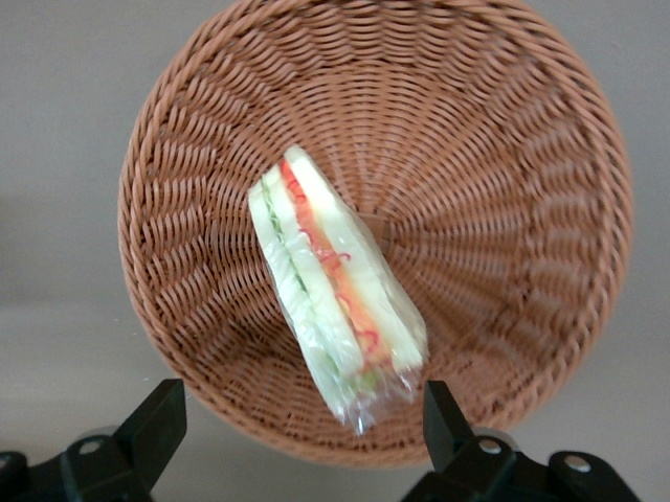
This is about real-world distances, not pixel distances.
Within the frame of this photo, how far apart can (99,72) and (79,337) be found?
19.6cm

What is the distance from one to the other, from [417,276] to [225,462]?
22.1cm

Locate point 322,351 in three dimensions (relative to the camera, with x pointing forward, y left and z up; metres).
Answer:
(0.200, 0.007, -0.047)

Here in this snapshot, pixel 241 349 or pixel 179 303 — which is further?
pixel 241 349

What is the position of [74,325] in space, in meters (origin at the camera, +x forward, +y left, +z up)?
(0.312, 0.204, -0.054)

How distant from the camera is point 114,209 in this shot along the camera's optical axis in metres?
0.291

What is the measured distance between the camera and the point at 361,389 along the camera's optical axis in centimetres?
19.7

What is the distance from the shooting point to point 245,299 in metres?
0.287

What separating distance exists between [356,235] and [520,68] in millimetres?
130

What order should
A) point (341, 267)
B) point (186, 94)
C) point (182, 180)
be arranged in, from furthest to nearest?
point (182, 180)
point (186, 94)
point (341, 267)

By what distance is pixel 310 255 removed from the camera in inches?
8.12

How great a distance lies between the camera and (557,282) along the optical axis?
0.832 ft

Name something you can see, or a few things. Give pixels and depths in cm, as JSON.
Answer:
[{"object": "sandwich", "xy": [335, 293], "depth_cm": 19.9}, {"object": "basket", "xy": [503, 157], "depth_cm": 25.8}]

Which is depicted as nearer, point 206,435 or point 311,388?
point 311,388

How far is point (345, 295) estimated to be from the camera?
19.9 cm

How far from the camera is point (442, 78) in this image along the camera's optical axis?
254 millimetres

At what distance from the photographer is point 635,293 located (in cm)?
28.9

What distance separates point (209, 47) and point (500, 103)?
16.9 centimetres
